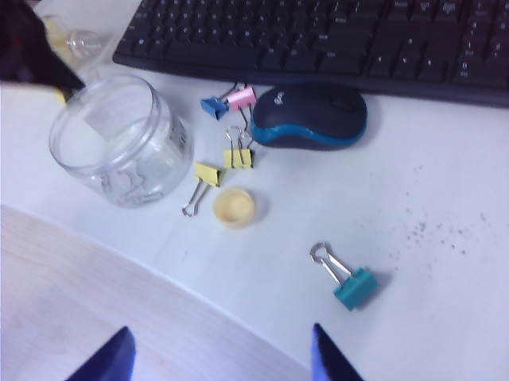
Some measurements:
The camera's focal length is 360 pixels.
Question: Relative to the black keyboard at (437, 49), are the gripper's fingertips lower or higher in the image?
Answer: lower

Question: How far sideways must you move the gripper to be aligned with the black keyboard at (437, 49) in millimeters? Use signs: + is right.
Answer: 146

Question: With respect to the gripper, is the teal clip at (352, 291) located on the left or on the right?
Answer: right

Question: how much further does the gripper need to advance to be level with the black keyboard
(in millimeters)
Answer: 246

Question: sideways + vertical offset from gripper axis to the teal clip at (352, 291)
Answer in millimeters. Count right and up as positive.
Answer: (66, -94)

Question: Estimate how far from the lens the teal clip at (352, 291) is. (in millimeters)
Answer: 230

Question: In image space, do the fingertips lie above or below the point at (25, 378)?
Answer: above

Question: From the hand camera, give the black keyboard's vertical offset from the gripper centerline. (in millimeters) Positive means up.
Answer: 26

